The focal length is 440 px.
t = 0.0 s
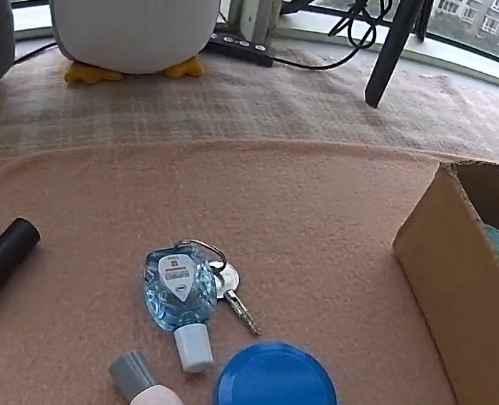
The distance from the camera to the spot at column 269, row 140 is 278 mm.
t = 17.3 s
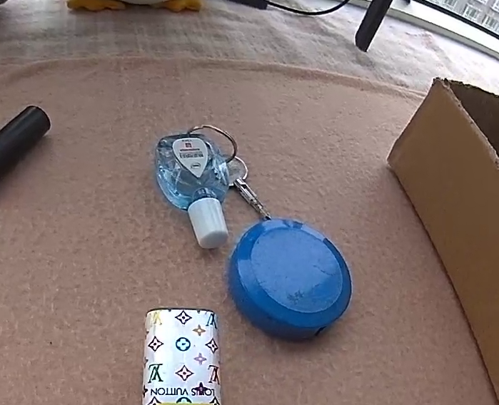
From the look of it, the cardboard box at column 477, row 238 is 188 mm from the camera.
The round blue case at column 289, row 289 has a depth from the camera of 158 mm.
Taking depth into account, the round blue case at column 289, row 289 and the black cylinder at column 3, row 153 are 130 mm apart.
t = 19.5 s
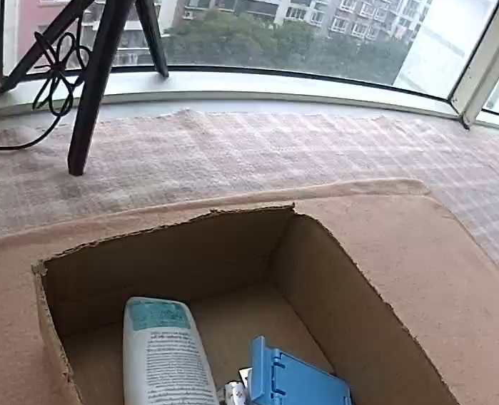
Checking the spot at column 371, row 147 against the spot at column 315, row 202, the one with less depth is the spot at column 315, row 202.
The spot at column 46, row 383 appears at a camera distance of 195 mm.
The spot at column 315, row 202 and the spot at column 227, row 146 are 104 mm apart.
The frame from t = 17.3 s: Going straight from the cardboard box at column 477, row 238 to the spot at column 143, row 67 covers 203 mm.
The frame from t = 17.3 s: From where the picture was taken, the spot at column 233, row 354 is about 149 mm away.
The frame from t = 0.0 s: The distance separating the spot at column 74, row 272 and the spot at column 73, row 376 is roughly 51 mm.
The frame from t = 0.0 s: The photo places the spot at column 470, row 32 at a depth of 501 mm.
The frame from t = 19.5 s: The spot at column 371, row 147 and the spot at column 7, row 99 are 427 mm apart.
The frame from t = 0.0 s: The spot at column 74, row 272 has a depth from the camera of 186 mm.
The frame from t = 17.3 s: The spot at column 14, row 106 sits 205 mm from the camera.
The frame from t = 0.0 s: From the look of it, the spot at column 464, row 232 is 180 mm from the camera.
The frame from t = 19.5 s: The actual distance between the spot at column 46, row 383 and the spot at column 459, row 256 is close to 402 mm.
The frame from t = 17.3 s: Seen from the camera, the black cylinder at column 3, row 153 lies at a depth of 166 mm.
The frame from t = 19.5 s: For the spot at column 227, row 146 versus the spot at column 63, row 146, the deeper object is the spot at column 227, row 146.
